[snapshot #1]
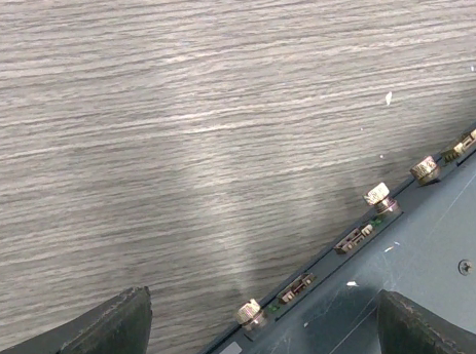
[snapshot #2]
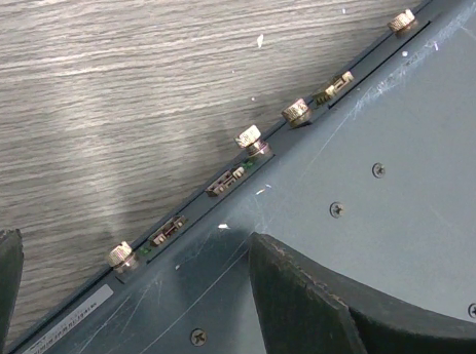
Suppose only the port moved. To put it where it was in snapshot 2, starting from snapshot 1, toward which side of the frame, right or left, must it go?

left

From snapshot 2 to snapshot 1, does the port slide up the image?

no

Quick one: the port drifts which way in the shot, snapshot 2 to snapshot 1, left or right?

right

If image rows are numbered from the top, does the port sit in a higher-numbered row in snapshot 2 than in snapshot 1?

no

